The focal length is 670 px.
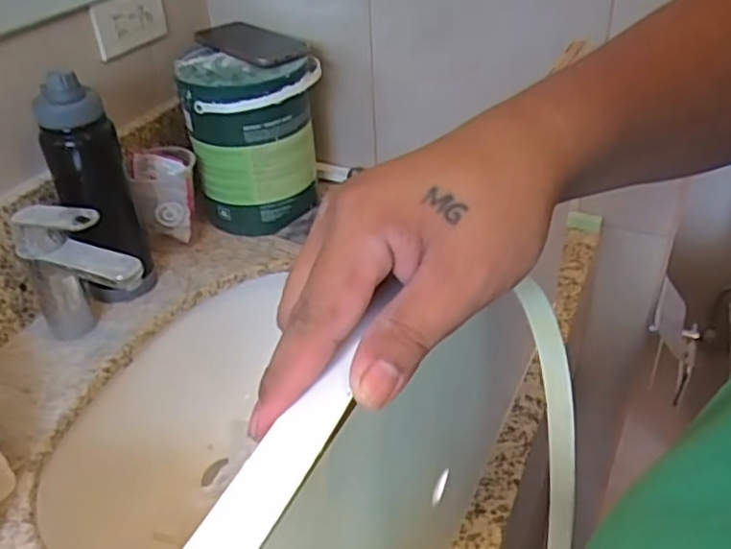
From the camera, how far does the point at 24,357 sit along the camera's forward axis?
2.460 feet

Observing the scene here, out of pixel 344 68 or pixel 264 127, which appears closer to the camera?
pixel 264 127

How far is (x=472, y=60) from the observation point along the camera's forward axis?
97.5 centimetres

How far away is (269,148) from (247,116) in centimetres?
5.2

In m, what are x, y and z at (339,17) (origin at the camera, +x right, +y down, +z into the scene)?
(-0.038, -0.370, 0.966)

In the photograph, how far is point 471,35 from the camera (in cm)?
90.2

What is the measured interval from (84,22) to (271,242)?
345 mm

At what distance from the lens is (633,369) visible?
3.397 feet

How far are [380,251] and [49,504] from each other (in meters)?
0.659

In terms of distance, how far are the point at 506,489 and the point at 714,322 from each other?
1.450 meters

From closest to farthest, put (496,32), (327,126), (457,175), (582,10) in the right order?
(457,175) < (582,10) < (496,32) < (327,126)

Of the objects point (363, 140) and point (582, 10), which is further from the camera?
point (363, 140)

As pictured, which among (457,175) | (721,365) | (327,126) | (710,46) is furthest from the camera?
(721,365)

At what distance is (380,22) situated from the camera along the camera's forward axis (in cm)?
95.2

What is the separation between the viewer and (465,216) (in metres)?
0.231

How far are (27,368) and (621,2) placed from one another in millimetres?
750

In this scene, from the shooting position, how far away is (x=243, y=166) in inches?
34.04

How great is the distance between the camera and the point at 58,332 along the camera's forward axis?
77.0 centimetres

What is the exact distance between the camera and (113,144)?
762mm

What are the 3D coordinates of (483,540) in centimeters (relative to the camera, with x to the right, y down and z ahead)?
(9.5, 21.5, 54.1)

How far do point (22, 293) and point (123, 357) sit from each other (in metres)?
0.143

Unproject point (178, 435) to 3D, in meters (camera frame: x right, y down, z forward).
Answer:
(-0.234, 0.202, 0.840)
